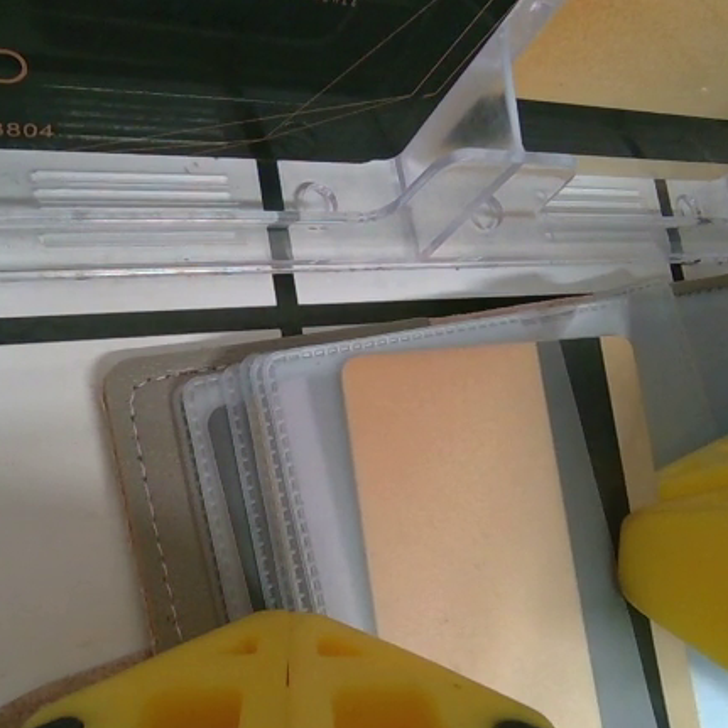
### Suppose the black VIP card @ (164, 61) and a cup placed at the exact middle of the image trade positions. Which way does the black VIP card @ (164, 61) travel, right or left?
a: right
b: left
a

### Would the black VIP card @ (164, 61) have to shift left in the image to move horizontally toward the tan credit card @ (451, 483)?
a: yes
b: no
b

### If the robot must leave behind whichever item appears nearer the bottom of the photo, which of the tan credit card @ (451, 483) or the black VIP card @ (164, 61) does it take?
a: the black VIP card
b: the tan credit card
a

